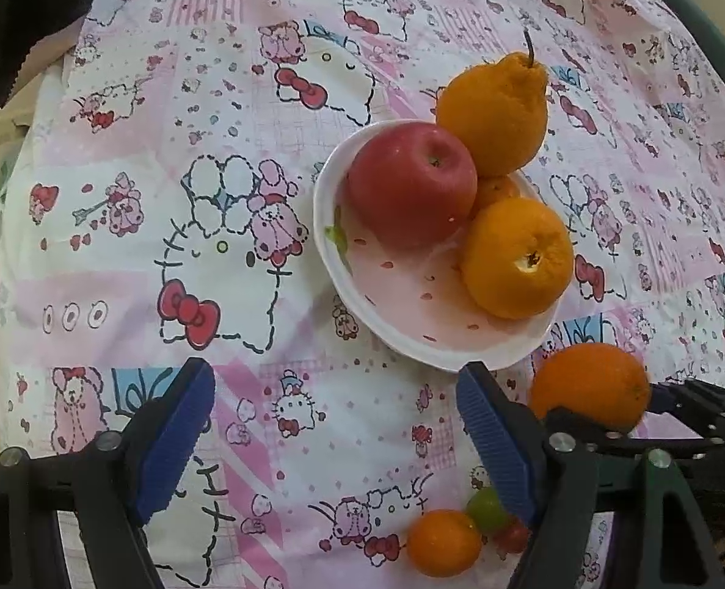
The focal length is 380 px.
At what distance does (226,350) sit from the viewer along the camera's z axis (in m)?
0.20

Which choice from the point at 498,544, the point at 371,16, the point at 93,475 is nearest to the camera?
the point at 93,475

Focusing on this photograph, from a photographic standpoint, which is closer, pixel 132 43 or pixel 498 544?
pixel 498 544

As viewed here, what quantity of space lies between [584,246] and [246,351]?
0.996 feet

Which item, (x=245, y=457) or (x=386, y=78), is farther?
(x=386, y=78)

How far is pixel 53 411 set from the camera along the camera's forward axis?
0.16 meters

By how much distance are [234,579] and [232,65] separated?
1.271 feet

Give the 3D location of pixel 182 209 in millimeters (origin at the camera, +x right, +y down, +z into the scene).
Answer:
(-119, -55, 224)

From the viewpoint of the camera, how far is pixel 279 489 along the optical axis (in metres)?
0.19

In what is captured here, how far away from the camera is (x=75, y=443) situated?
0.520 feet

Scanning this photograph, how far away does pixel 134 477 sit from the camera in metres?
0.06

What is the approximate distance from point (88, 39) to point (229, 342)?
0.33 meters

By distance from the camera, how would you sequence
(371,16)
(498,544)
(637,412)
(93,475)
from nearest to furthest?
(93,475) → (637,412) → (498,544) → (371,16)

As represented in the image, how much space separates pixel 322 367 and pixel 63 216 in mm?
204

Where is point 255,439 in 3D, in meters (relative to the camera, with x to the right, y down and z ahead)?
(-0.059, 0.082, 0.194)

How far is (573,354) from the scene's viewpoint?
206 mm

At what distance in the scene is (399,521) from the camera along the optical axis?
19.9 centimetres

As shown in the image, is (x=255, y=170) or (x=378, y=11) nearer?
(x=255, y=170)

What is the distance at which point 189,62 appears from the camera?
0.848 ft

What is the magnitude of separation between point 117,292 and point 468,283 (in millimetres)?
224

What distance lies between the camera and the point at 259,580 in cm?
16.6

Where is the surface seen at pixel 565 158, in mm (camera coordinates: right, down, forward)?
(224, -142, 346)

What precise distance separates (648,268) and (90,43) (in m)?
0.62
